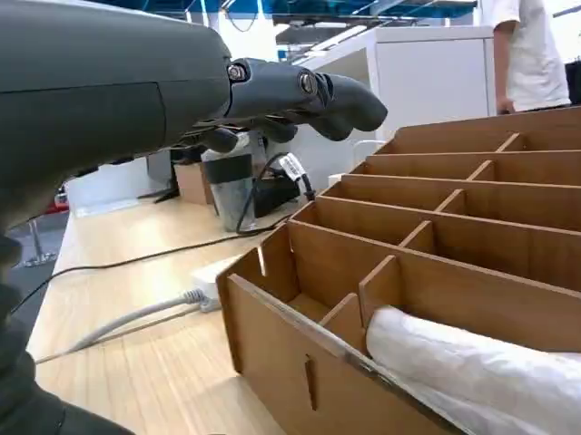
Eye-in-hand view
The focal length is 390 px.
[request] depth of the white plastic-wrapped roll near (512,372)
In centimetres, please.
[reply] 11.6 cm from the camera.
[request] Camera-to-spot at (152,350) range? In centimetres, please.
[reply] Maybe 30.6 cm.
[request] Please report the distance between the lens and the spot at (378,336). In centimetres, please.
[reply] Its depth is about 16.5 cm.
